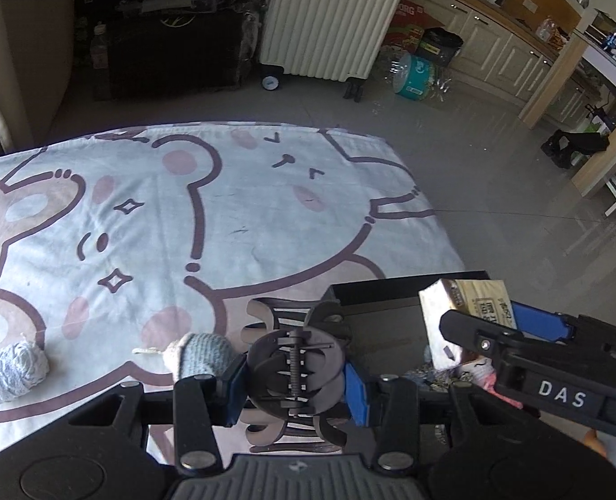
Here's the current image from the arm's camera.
Estimate how far from the lens the surface at (36, 214) is. Answer in inches.
Answer: 12.2 inches
From the camera, how far is the black box seen at (392, 317) (inches)?
Answer: 13.6 inches
Between the bed seen at (253, 209) and the black box seen at (392, 317), what's the distance (inches)?
Answer: 7.8 inches
